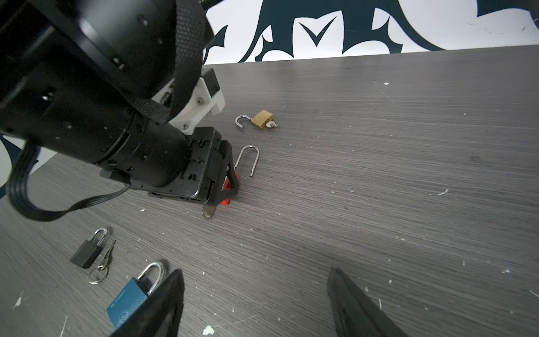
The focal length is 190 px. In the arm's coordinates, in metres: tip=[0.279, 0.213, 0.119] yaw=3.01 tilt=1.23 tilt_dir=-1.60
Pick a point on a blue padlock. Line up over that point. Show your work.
Blue padlock: at (128, 300)
Spot straight below the gripper: (288, 313)
Error right in the image ~ -0.165 m
Error up in the image ~ 0.014 m
Image right, in the arm's axes = (cos(yaw), sin(yaw)) = (cos(3.01), sin(3.01)) = (-0.991, 0.131)
Image up, in the arm's axes = (-sin(yaw), cos(yaw)) = (-0.131, -0.991)
Move = error right * image right + error up * image up = -0.165 * (-0.991, 0.131) + 0.014 * (-0.131, -0.991) = (0.162, -0.035) m
Goal = tip + move = (0.279, 0.213) + (0.162, -0.035) = (0.441, 0.178) m
Distance to move = sqrt(0.162**2 + (-0.035)**2) = 0.166 m
Lined up to begin with (within 0.02 m)? 0.166 >= 0.02, so no
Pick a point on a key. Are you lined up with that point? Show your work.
Key: at (208, 212)
Spot straight below the gripper: (288, 313)
Error right in the image ~ -0.094 m
Error up in the image ~ 0.108 m
Image right, in the arm's axes = (cos(yaw), sin(yaw)) = (cos(3.01), sin(3.01)) = (-0.991, 0.131)
Image up, in the arm's axes = (-sin(yaw), cos(yaw)) = (-0.131, -0.991)
Move = error right * image right + error up * image up = -0.094 * (-0.991, 0.131) + 0.108 * (-0.131, -0.991) = (0.079, -0.119) m
Goal = tip + move = (0.279, 0.213) + (0.079, -0.119) = (0.358, 0.094) m
Distance to move = sqrt(0.079**2 + (-0.119)**2) = 0.143 m
Lined up (within 0.02 m)? 0.143 >= 0.02, so no
